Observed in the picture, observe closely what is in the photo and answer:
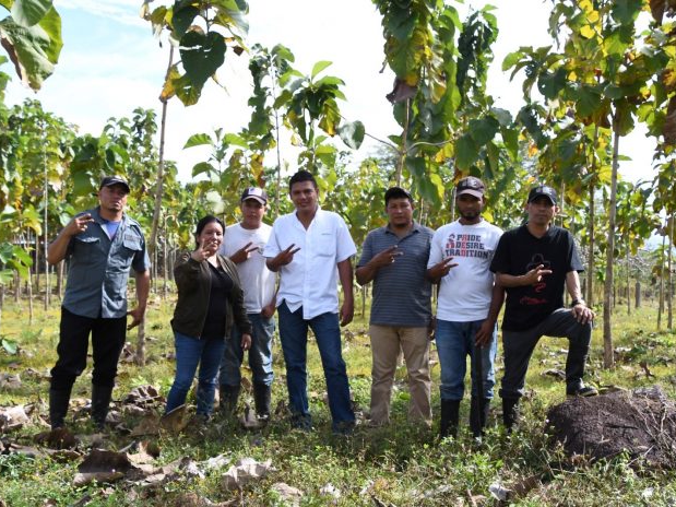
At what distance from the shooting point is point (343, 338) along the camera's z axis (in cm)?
1133

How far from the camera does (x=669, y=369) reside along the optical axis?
7.62 meters

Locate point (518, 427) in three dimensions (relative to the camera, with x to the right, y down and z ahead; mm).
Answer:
(1164, 1125, 4300)

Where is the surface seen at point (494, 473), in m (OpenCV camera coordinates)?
(0.85, 1.20, 3.63)

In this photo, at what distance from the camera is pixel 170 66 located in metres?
6.61

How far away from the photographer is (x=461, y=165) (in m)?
5.77

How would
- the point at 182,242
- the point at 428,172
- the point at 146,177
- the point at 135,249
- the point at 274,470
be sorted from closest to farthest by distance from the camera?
the point at 274,470
the point at 135,249
the point at 428,172
the point at 146,177
the point at 182,242

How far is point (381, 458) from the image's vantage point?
419 cm

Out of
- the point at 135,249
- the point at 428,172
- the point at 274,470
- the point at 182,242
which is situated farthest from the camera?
the point at 182,242

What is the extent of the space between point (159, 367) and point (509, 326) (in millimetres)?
4523

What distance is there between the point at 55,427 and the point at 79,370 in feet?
1.39

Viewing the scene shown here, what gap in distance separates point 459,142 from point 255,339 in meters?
2.42

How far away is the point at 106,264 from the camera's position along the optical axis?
483 centimetres

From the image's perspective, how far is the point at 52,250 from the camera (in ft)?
15.4

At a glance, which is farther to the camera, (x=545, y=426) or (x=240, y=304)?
(x=240, y=304)

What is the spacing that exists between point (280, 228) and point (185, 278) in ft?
2.59

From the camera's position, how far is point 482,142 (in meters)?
5.66

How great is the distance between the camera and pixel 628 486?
3347 millimetres

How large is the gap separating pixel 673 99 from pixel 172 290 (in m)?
26.6

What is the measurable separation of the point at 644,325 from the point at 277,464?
13.0 m

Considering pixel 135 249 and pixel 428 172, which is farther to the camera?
pixel 428 172

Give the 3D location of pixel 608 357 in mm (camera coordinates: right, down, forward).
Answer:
(3012, 1160, 7411)

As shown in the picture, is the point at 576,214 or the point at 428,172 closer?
the point at 428,172
